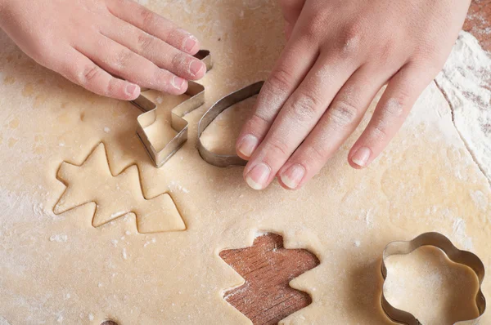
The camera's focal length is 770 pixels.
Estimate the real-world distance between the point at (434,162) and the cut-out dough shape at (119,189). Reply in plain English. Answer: A straight line from the point at (434,162) to the cut-out dough shape at (119,189) would be 18.3 centimeters long.
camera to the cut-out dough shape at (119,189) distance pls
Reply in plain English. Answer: The estimated depth of the cut-out dough shape at (119,189) from the camera is 44.2 centimeters.
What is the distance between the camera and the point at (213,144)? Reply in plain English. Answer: The point at (213,144) appears at a camera distance of 46.0 centimeters.
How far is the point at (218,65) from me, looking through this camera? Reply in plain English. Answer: Along the camera's viewing axis, the point at (218,65) is 49.2 centimeters out.
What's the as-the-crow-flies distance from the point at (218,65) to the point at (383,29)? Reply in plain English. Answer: From the point at (218,65) to the point at (383,29) it is 10.7 centimeters.
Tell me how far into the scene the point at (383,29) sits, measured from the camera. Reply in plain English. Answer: The camera is separated from the point at (383,29) by 45.2 centimeters.
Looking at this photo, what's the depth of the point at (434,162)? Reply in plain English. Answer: Looking through the camera, the point at (434,162) is about 45.1 centimeters away.
